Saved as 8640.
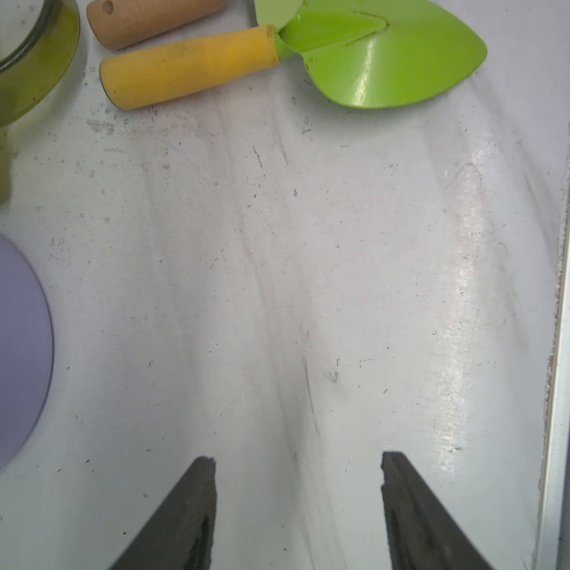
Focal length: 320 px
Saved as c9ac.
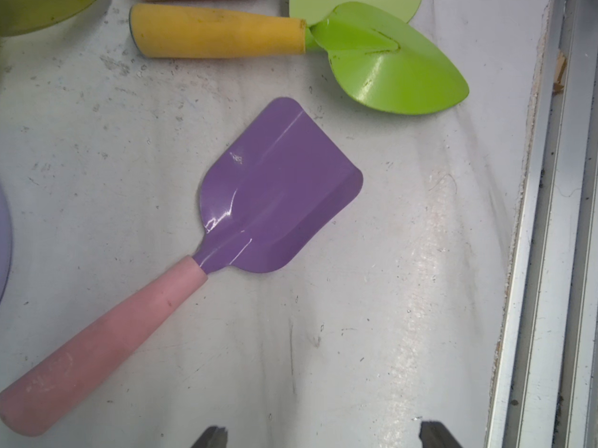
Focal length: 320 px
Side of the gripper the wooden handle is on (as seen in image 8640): left
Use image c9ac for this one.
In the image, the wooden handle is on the left.
